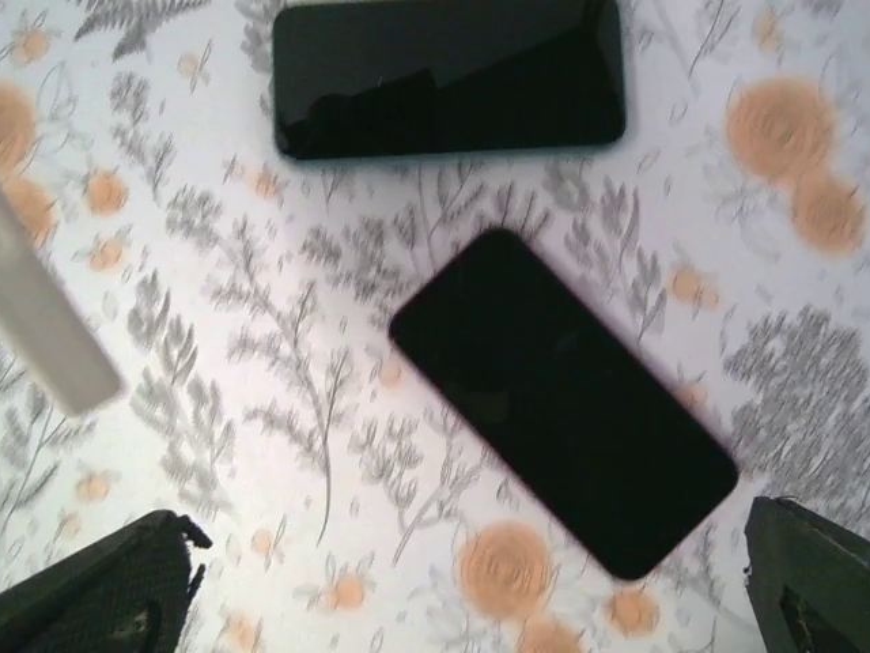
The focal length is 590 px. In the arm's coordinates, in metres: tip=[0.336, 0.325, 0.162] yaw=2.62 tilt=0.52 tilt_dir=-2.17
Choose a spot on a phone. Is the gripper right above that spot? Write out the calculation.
Phone: at (405, 75)
Spot straight below the gripper: (462, 439)
Offset right in the image ≈ -0.022 m
Offset up in the image ≈ 0.151 m
Image right, in the arm's axes = (cos(yaw), sin(yaw)) = (cos(2.62), sin(2.62)) = (-0.867, 0.498)
Image up, in the arm's axes = (-sin(yaw), cos(yaw)) = (-0.498, -0.867)
Move = offset right · image right + offset up · image up = -0.022 · (-0.867, 0.498) + 0.151 · (-0.498, -0.867) = (-0.056, -0.142) m
Goal = tip + move = (0.336, 0.325) + (-0.056, -0.142) = (0.280, 0.183) m
Length of the move = √((-0.056)² + (-0.142)²) = 0.153 m
Lined up (within 0.02 m)? 0.153 ≥ 0.02, so no
